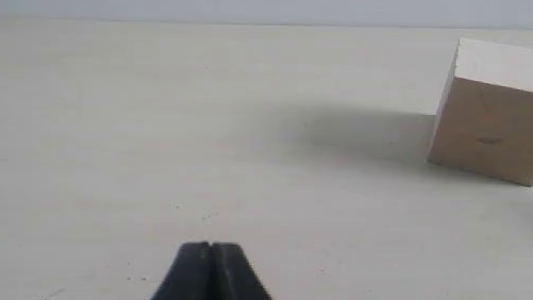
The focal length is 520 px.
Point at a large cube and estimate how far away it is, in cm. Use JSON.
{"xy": [493, 111], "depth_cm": 39.3}
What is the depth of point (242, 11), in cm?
65.1
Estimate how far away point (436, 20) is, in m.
0.655
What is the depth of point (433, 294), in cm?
33.0
